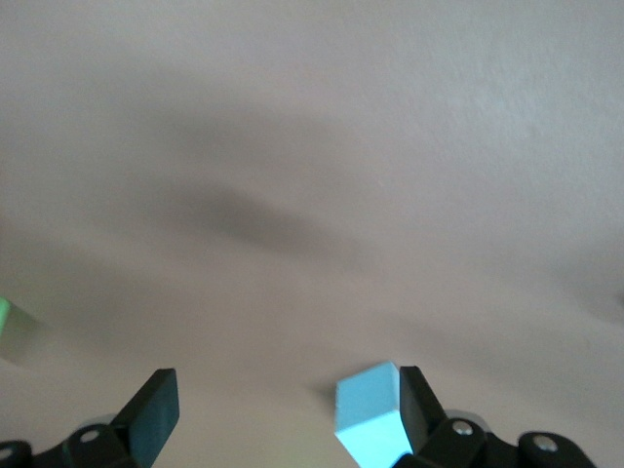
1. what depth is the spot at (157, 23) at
10.9 inches
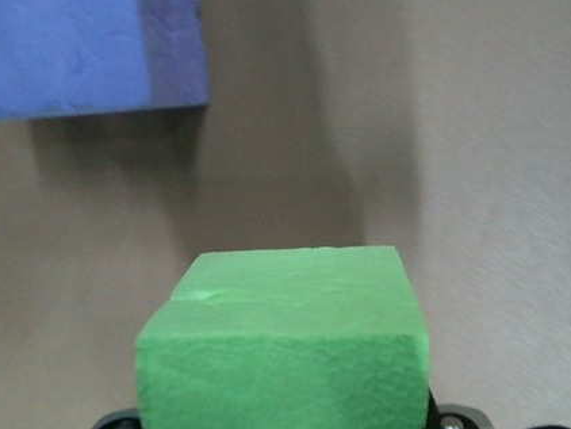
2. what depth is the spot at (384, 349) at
4.1 inches
